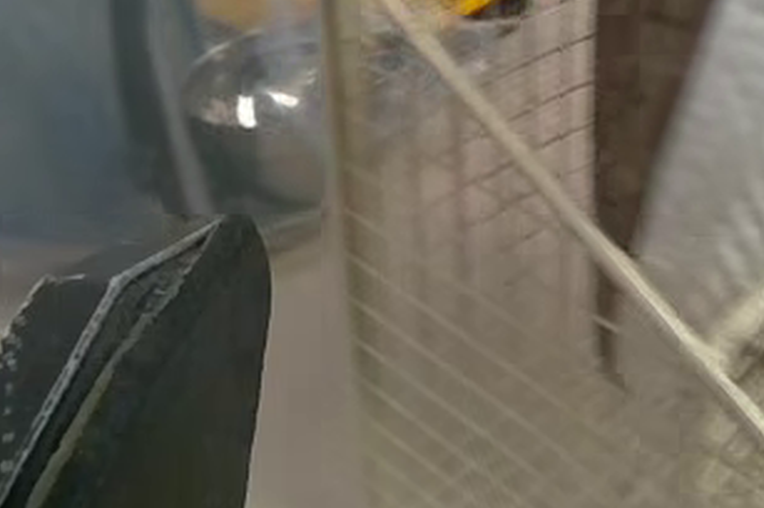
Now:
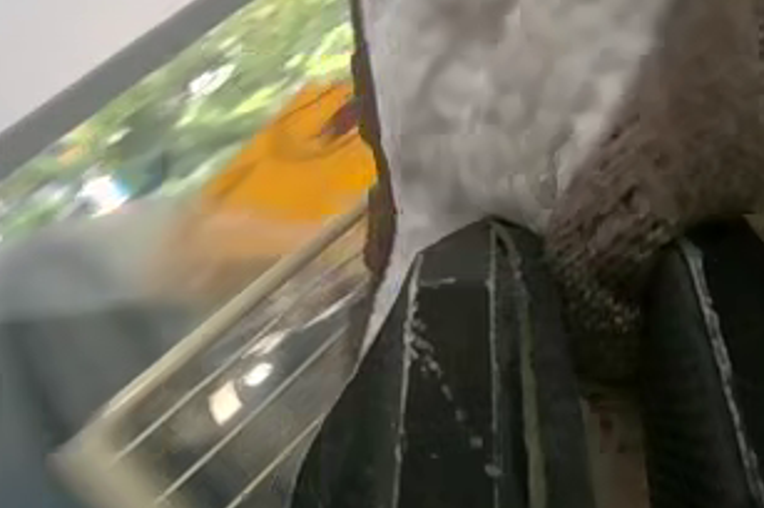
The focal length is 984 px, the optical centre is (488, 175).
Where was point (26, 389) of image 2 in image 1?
out of view
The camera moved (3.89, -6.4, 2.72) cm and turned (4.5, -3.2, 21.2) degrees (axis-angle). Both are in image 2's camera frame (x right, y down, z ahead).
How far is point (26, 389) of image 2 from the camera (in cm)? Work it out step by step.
In image 1: out of view, so can't triangulate
Depth by eye: about 33.9 cm
